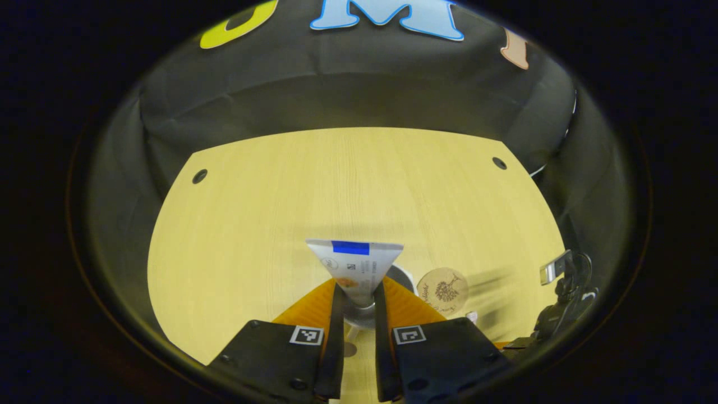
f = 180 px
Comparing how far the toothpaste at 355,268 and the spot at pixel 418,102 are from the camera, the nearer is the toothpaste at 355,268.
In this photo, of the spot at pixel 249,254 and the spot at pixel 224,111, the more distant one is the spot at pixel 224,111.
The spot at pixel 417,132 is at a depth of 21.8 in.
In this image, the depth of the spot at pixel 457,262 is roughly 11.3 in.
